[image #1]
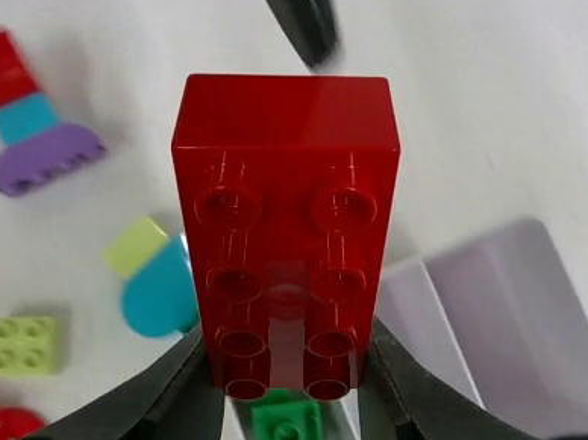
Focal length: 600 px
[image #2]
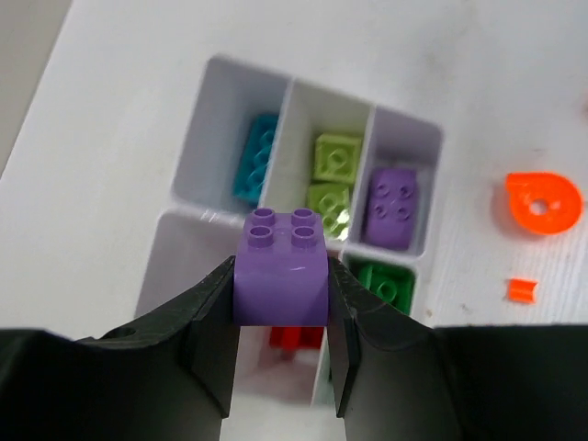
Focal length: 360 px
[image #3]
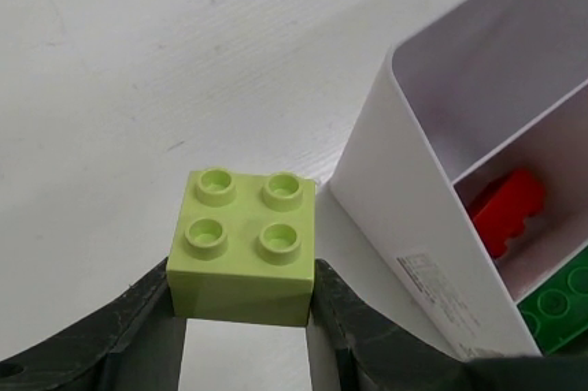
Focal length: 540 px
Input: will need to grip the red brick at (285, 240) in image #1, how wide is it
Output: It measures about 3.1cm.
